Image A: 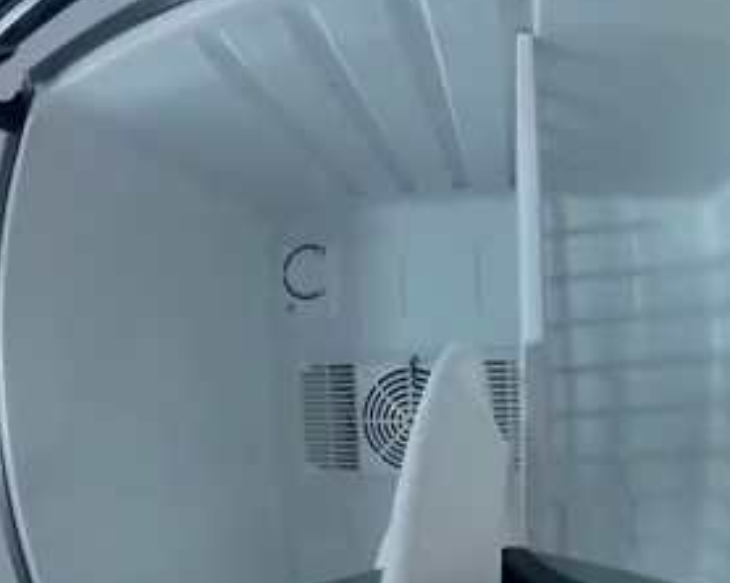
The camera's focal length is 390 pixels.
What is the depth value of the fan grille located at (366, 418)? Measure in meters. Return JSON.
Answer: {"answer_m": 0.31}
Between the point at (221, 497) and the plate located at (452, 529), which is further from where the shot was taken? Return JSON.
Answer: {"answer": "point at (221, 497)"}
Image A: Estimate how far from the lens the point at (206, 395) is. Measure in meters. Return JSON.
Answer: {"answer_m": 0.28}
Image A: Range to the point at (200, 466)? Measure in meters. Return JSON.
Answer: {"answer_m": 0.27}
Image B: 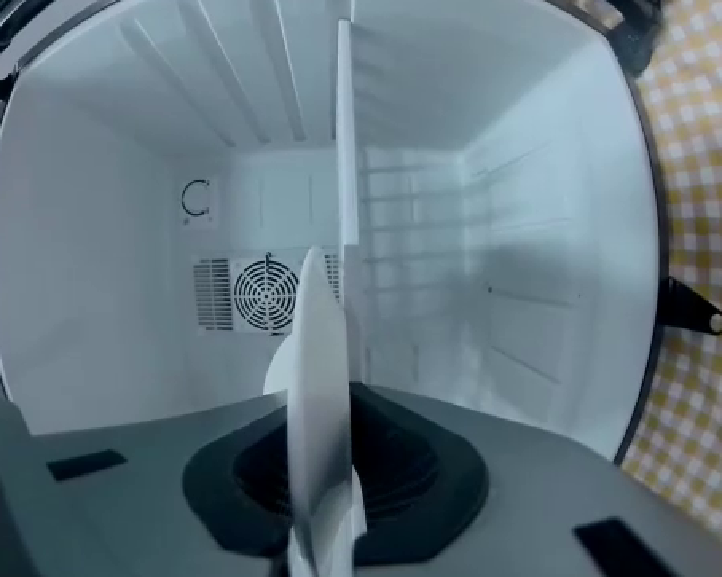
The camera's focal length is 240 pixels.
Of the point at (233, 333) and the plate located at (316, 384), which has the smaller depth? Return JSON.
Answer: {"answer": "plate located at (316, 384)"}
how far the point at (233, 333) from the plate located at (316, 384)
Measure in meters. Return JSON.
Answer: {"answer_m": 0.23}
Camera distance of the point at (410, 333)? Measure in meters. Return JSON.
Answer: {"answer_m": 0.29}
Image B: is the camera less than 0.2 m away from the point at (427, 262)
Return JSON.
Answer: {"answer": false}
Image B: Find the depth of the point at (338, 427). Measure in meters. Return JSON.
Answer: {"answer_m": 0.08}
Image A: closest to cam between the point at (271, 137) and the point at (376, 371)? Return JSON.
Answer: {"answer": "point at (271, 137)"}
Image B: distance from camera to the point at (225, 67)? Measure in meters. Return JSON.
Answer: {"answer_m": 0.11}
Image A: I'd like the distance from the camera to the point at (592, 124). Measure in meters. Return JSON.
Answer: {"answer_m": 0.18}
